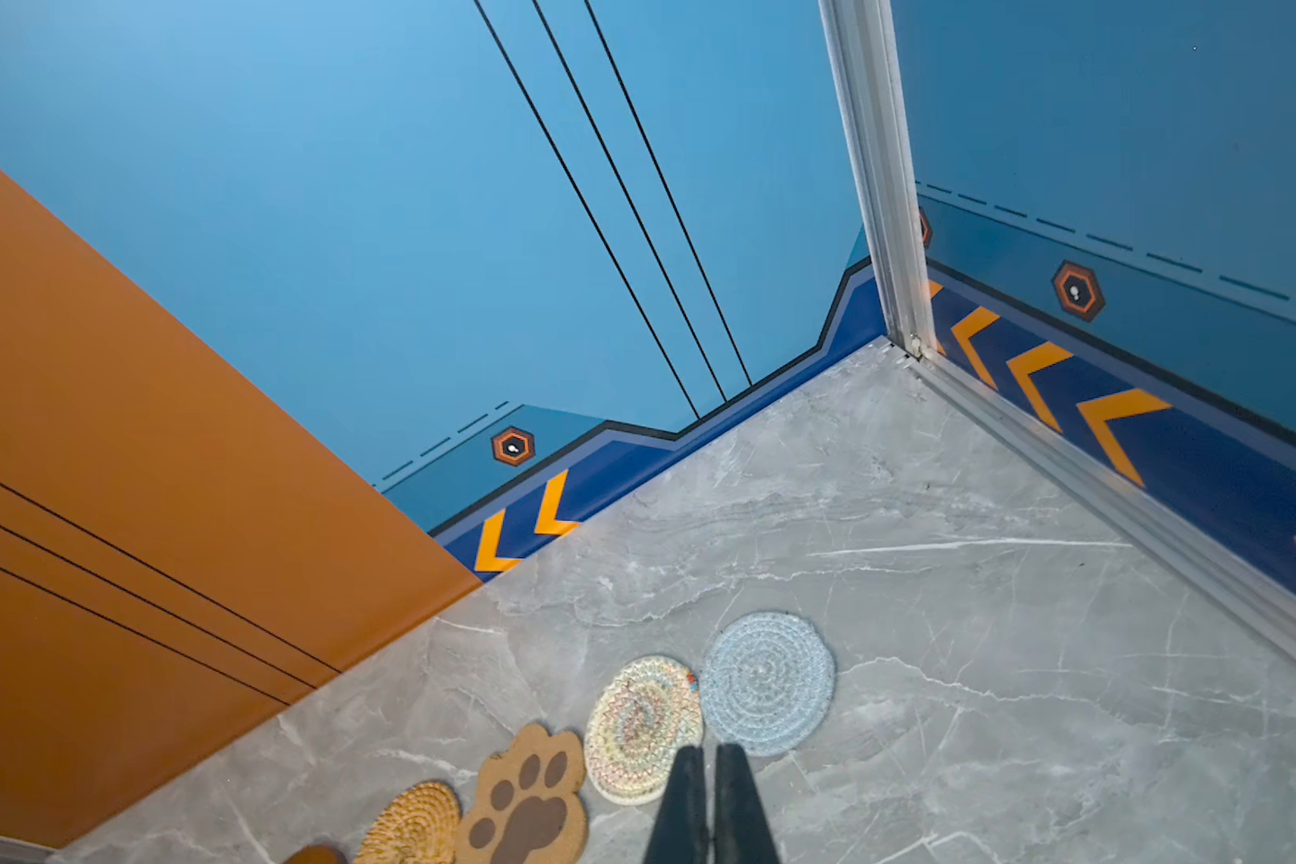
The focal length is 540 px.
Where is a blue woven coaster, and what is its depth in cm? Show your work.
Position in the image: (766, 680)
Endpoints: (707, 656), (829, 709)
Size in the image = √((829 - 707)² + (709 - 656)²) = 133 px
Real size ≈ 10.6 cm
Depth = focal length × real size / size in the image = 540 × 10.6 / 133 = 43.0 cm
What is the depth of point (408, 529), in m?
0.59
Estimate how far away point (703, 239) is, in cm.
53.3
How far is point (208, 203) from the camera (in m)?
0.40
